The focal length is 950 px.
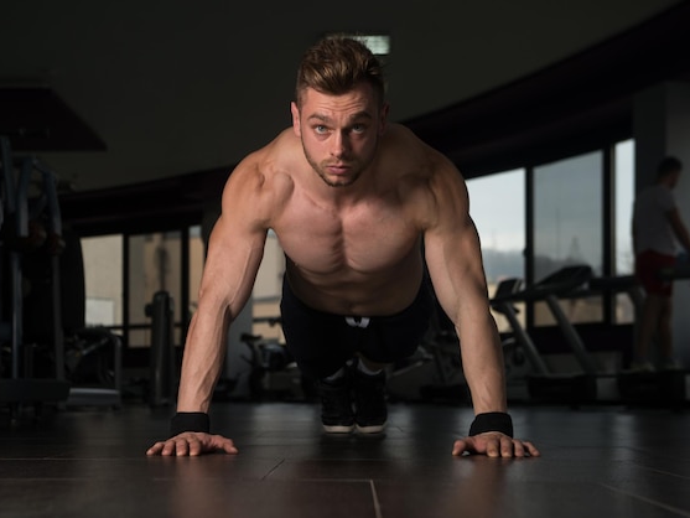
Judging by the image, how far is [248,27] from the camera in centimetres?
644

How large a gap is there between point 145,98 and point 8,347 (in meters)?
3.95

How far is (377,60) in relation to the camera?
1750 mm

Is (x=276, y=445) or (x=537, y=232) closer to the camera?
(x=276, y=445)

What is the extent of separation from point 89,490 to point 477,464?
65 centimetres

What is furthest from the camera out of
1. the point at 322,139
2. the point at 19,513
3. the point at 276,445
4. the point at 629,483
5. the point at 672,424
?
the point at 672,424

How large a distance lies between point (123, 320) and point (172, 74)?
19.6 feet

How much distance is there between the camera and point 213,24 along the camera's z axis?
6339 mm

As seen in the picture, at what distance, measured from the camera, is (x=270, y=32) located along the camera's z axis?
6.53 m

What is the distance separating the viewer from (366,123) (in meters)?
1.67

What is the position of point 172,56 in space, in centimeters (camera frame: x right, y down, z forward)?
(-126, -148, 697)

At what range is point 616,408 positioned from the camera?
5.77 m

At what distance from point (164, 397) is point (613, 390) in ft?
10.2

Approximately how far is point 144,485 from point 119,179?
1050cm

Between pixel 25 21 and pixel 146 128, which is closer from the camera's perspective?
pixel 25 21

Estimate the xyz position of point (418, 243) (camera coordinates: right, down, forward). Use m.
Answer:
(0.16, -0.03, 2.09)

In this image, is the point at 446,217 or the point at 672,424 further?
the point at 672,424

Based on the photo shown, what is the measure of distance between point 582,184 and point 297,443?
641 cm

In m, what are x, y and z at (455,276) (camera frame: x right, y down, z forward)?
(0.21, 0.03, 1.86)

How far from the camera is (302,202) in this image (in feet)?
6.31

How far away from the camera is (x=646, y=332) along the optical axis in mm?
5443

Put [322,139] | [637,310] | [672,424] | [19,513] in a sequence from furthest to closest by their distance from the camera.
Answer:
[637,310], [672,424], [322,139], [19,513]

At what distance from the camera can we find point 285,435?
2691mm
